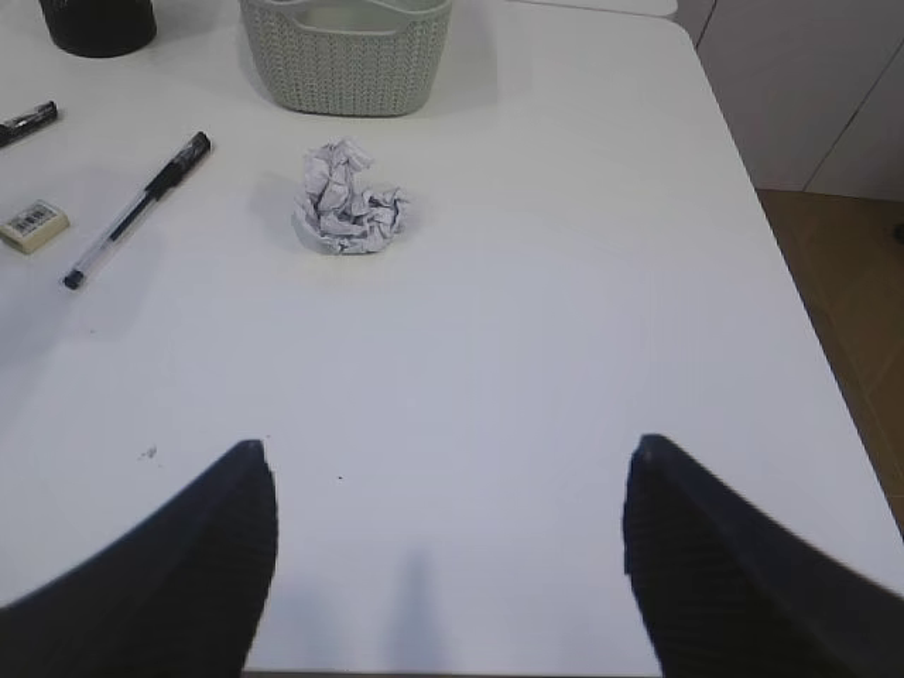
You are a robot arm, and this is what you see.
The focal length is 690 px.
Operator: In the camera image, does the eraser fail to be on the gripper's left?
Robot: no
Operator: With the camera turning rightward, would whatever is at the centre of the current view leave the shot later or earlier than the eraser?
Robot: later
